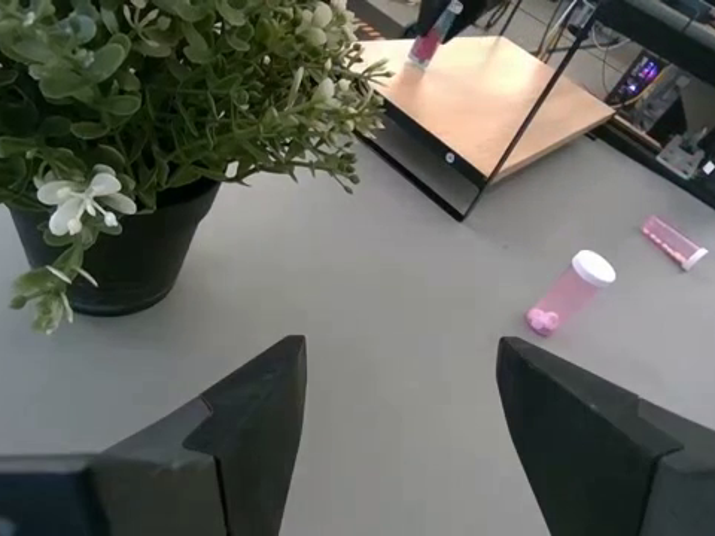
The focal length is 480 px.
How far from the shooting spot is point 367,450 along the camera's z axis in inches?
9.22

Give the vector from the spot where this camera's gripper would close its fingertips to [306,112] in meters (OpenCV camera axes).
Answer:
(-0.027, -0.068, 0.041)

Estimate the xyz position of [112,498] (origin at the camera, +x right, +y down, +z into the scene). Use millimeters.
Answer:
(-19, 18, 37)

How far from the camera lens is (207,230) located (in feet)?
0.959

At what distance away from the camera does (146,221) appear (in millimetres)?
178

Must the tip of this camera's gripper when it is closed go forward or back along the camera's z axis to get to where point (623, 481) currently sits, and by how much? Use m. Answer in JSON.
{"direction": "back", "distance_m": 0.046}

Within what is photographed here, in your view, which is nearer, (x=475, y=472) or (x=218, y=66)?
(x=218, y=66)

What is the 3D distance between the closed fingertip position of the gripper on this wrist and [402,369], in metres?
0.167

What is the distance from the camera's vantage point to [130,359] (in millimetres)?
226

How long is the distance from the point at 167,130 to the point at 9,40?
0.054m

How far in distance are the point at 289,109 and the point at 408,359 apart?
172mm

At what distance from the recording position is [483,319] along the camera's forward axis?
0.317 metres

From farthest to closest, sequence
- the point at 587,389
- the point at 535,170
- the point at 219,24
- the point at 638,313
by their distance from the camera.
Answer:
the point at 535,170 → the point at 638,313 → the point at 219,24 → the point at 587,389

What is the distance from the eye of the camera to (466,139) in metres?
0.393

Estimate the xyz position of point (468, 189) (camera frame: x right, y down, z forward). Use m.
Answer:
(0.093, -0.065, 0.405)

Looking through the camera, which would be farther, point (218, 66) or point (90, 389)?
point (90, 389)

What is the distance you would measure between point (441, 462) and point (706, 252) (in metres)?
0.421

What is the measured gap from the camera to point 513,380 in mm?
96

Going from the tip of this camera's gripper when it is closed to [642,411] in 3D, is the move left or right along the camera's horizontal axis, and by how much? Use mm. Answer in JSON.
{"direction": "right", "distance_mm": 30}

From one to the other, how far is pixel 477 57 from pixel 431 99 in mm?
155

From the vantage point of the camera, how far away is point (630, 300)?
38.6 cm

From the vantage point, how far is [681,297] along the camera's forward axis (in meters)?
0.416

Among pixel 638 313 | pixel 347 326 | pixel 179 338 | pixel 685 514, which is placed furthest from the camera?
pixel 638 313

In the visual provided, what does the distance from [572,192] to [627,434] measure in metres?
0.467

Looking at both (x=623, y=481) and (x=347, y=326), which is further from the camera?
(x=347, y=326)

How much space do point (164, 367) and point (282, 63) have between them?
151 mm

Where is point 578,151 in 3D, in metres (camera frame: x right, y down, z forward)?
(0.257, -0.136, 0.557)
